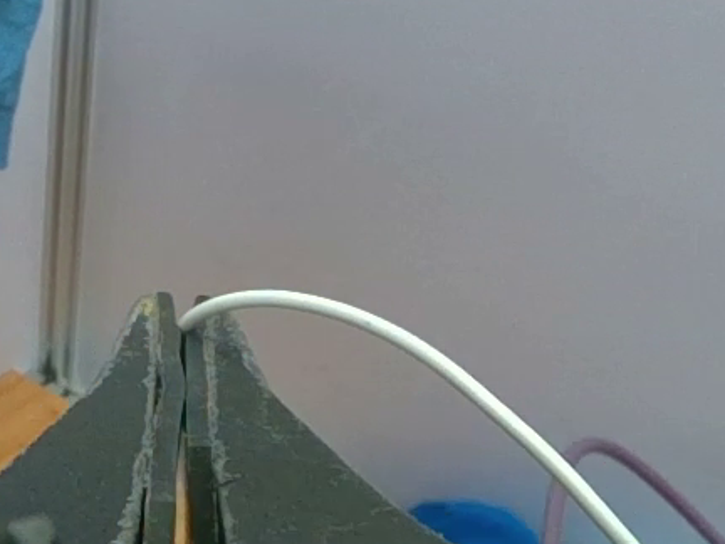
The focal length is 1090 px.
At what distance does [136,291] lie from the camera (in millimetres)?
1134

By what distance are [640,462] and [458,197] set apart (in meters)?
0.251

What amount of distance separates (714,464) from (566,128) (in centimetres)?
28.0

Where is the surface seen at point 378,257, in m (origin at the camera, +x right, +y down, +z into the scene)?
(0.011, -0.014, 0.972)

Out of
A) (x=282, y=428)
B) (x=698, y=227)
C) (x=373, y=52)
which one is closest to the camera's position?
(x=282, y=428)

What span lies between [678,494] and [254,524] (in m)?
0.886

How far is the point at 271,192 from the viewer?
100.3 centimetres

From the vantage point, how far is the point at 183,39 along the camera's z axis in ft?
3.251

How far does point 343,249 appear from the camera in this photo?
98.8cm

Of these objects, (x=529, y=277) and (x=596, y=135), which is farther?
(x=529, y=277)

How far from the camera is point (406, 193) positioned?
0.936 metres

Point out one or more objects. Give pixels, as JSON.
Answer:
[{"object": "white cable", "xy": [497, 412]}]

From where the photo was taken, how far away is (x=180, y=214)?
1.067 metres

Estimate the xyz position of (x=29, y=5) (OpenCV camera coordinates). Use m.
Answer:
(-0.236, -0.188, 0.737)

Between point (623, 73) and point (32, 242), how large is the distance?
2.065ft

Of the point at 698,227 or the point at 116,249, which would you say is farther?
the point at 116,249

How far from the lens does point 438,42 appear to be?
87.1cm

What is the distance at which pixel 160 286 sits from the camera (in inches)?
43.88
